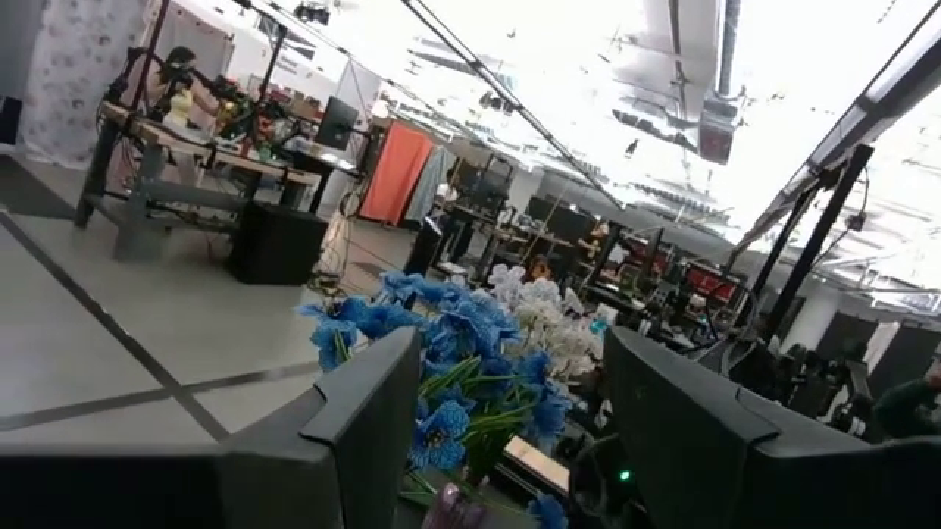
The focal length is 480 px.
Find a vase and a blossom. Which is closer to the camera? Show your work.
Vase: at (459, 504), depth: about 49.4 cm
Blossom: at (435, 450), depth: about 20.8 cm
Depths: 20.8 < 49.4
Closer to the camera: blossom
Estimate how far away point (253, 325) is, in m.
2.90
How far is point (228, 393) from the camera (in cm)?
216.4
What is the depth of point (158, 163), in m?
3.00
